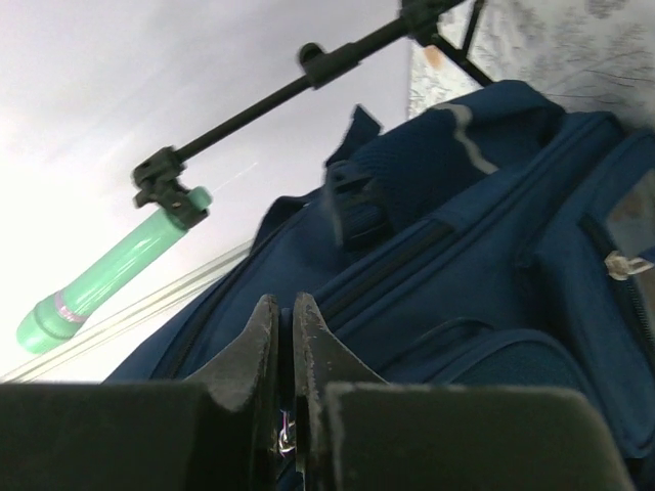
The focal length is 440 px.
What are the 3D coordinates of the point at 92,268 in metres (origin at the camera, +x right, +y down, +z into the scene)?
(-0.211, 0.021, 0.379)

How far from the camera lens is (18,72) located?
0.33 m

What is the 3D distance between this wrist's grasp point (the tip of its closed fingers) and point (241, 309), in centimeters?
6.0

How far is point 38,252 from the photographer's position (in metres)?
0.52

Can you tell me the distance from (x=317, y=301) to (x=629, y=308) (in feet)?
0.49

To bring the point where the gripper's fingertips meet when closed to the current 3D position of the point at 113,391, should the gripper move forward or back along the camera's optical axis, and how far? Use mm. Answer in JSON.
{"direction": "back", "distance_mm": 116}

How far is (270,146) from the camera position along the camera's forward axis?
0.58 meters

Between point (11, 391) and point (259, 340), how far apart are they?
0.225 ft

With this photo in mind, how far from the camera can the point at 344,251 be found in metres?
0.21

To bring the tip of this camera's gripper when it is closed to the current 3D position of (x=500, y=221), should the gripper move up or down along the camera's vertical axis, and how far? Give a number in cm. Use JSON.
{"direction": "up", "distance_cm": 3.1}

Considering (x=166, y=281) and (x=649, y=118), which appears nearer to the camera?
(x=649, y=118)

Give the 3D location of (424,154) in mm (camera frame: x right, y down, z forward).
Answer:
(51, -48, 241)

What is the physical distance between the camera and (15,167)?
0.40m

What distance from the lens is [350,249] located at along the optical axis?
0.679 feet

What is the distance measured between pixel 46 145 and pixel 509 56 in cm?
41.9

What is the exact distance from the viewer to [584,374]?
19.1 centimetres

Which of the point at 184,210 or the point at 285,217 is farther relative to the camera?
the point at 184,210

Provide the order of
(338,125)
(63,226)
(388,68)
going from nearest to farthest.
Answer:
1. (63,226)
2. (388,68)
3. (338,125)

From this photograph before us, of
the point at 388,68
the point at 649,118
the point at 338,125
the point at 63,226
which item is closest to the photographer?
the point at 649,118

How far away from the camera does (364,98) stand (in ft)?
1.94

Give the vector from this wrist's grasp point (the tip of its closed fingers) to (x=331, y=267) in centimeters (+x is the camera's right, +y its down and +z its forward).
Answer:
(1.5, -1.0, 5.8)

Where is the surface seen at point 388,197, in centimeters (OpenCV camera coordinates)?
(3.0, -2.3, 22.3)

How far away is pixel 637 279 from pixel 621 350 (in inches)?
1.40

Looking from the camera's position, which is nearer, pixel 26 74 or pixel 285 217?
pixel 285 217

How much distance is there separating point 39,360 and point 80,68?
2.218 feet

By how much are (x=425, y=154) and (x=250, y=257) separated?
0.11 meters

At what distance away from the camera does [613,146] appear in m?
0.27
